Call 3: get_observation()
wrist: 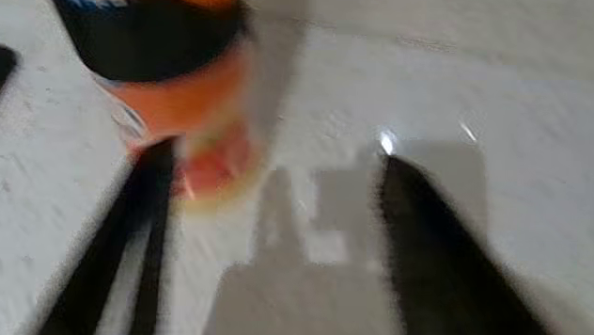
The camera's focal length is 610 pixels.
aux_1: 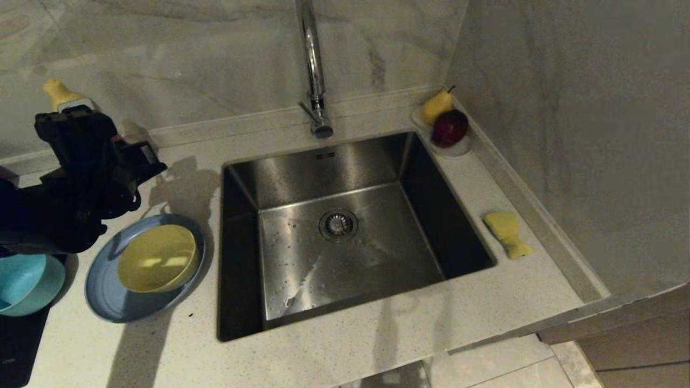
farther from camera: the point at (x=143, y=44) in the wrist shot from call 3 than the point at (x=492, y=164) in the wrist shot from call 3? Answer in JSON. {"result": false}
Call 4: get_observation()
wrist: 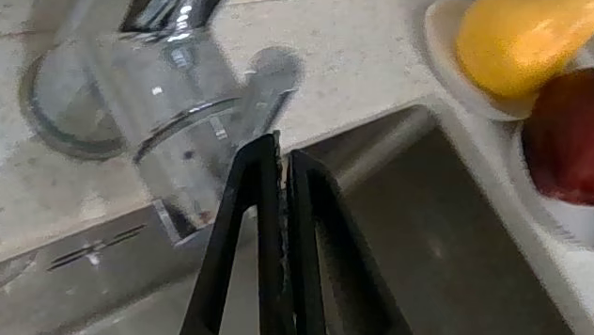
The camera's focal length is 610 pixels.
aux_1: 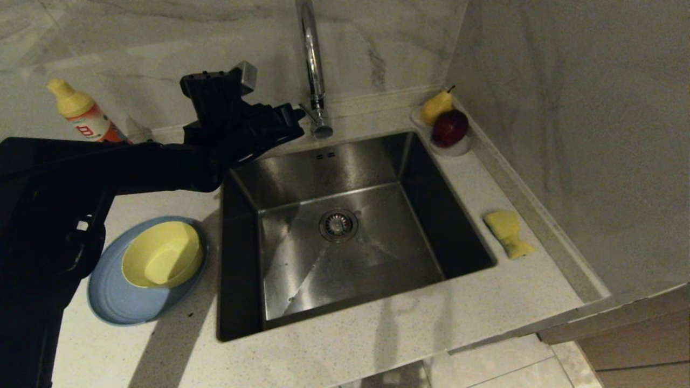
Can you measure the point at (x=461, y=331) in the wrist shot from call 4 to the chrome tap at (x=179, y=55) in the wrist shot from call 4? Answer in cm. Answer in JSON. {"result_cm": 34.2}
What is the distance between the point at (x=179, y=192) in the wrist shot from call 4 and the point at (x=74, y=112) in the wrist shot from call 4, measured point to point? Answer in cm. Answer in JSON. {"result_cm": 6.5}
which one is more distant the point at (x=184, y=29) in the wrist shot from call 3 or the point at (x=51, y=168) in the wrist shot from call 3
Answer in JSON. {"result": "point at (x=51, y=168) in the wrist shot from call 3"}
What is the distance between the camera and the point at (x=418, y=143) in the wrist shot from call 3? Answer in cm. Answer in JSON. {"result_cm": 24.6}
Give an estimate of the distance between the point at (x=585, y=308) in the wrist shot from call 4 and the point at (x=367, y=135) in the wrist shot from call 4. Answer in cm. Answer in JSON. {"result_cm": 17.5}
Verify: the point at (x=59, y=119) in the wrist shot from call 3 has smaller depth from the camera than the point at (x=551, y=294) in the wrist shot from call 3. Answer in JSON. {"result": false}
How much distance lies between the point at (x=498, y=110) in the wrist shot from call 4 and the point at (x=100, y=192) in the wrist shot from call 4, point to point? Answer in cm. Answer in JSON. {"result_cm": 30.3}
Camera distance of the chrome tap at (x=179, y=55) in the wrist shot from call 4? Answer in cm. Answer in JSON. {"result_cm": 20.4}
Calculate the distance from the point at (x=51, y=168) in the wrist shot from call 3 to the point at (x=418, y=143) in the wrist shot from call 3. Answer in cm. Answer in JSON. {"result_cm": 15.3}
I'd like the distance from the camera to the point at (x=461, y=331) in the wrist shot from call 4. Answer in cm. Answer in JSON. {"result_cm": 46.3}
